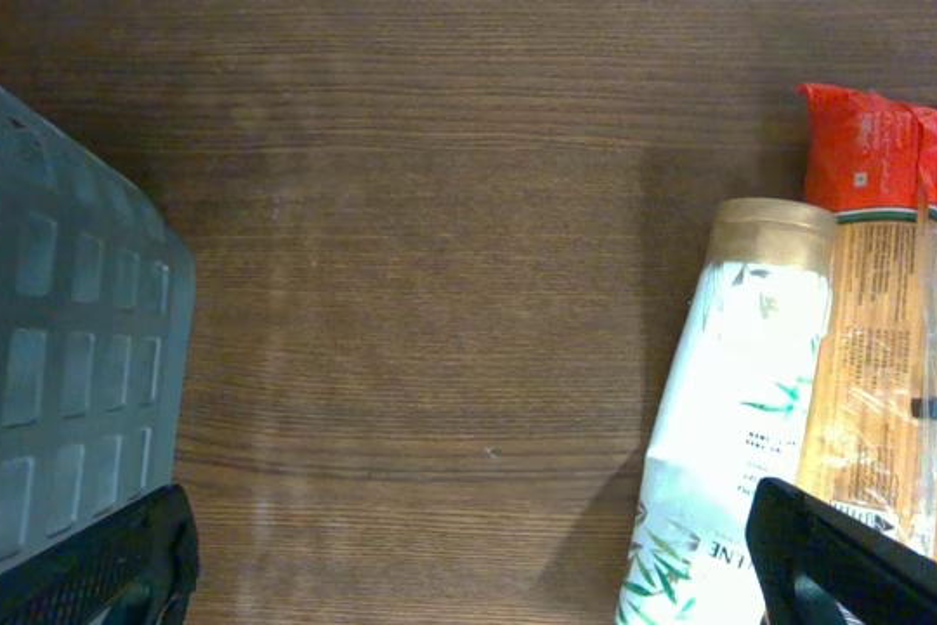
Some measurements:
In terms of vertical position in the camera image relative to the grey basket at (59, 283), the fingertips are further down.
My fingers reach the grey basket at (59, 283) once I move 127 mm left, 5 mm up and 87 mm forward.
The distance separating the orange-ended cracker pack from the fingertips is 246 mm.
